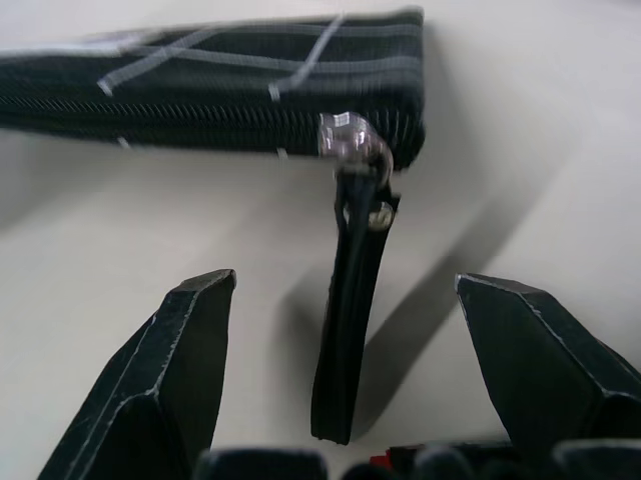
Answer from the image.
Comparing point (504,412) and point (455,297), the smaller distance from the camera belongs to point (504,412).
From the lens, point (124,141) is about 11 centimetres away.
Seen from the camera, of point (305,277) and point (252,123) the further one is point (305,277).
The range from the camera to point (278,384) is 11 centimetres.
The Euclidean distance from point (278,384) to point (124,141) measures 8 centimetres.
